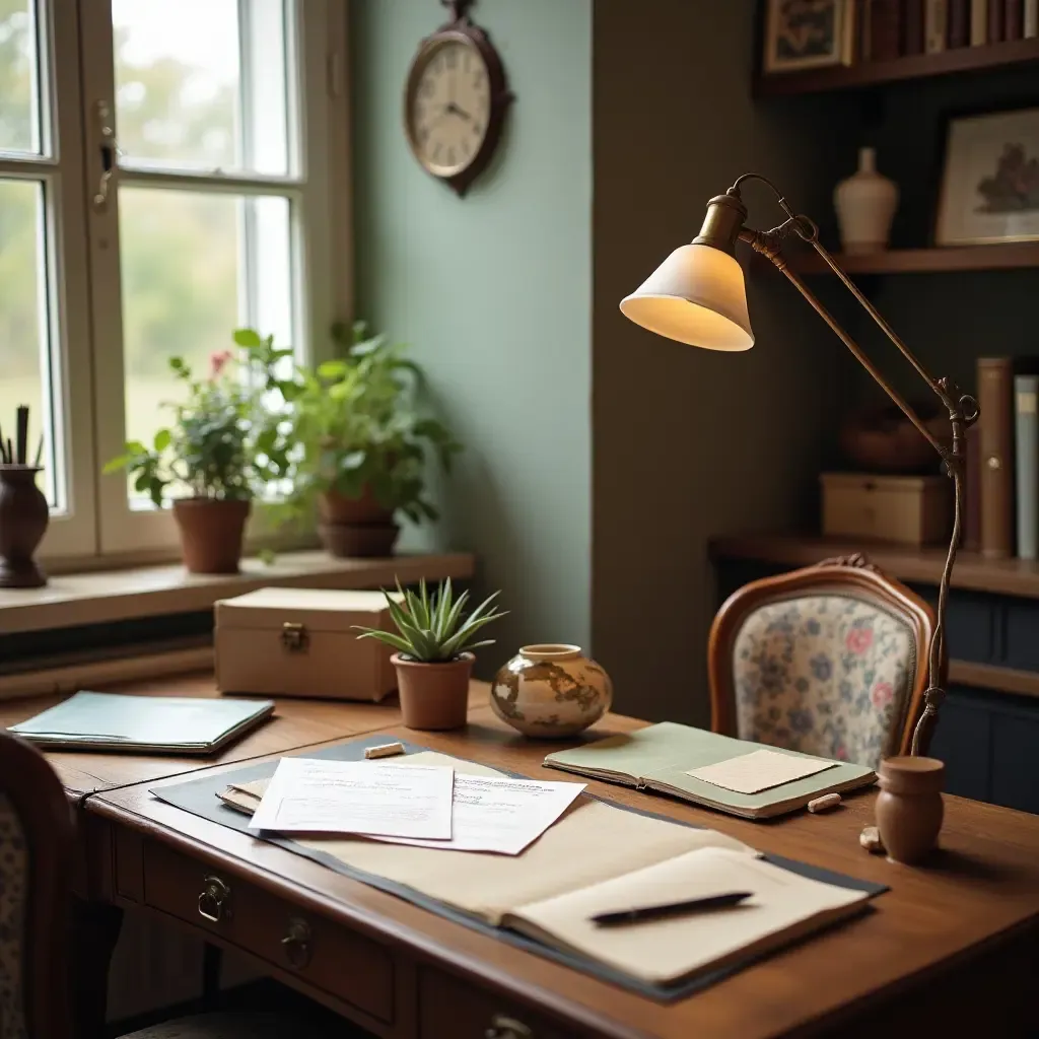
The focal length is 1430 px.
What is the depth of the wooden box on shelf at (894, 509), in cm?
302.7
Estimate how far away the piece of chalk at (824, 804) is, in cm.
176.4
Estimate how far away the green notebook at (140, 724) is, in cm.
214.3
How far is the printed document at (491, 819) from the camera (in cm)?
170.9
